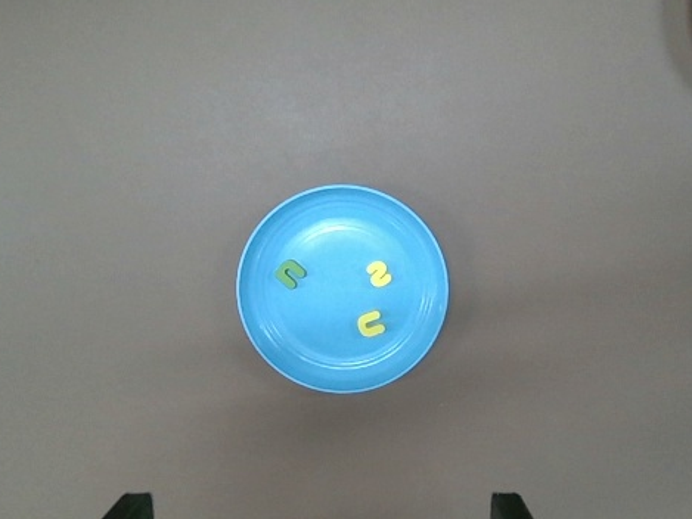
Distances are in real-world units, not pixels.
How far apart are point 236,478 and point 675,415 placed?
1.496ft

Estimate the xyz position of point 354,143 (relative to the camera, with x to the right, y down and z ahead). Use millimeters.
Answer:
(9, -109, 546)

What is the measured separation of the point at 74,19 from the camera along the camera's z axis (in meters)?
0.538

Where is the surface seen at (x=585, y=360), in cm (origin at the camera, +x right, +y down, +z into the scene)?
(24.1, 10.2, 56.4)

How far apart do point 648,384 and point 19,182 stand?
0.650m

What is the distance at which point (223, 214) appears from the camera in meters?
0.554

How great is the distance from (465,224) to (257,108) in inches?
8.88

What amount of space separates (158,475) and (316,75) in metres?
0.427

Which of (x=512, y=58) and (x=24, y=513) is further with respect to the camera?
(x=24, y=513)

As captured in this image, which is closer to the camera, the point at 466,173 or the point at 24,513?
the point at 466,173

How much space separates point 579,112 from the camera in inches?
21.35

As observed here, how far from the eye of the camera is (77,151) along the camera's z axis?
549 mm

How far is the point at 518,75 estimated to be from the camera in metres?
0.540

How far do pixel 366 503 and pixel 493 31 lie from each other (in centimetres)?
48.1

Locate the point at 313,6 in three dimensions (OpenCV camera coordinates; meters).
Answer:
(-0.029, -0.231, 0.535)

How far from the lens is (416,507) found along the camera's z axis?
0.580 meters

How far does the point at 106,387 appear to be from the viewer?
22.46 inches

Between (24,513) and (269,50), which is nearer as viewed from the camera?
(269,50)

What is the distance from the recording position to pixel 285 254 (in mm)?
547

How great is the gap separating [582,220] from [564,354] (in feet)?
0.441

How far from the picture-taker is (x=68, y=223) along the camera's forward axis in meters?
0.555
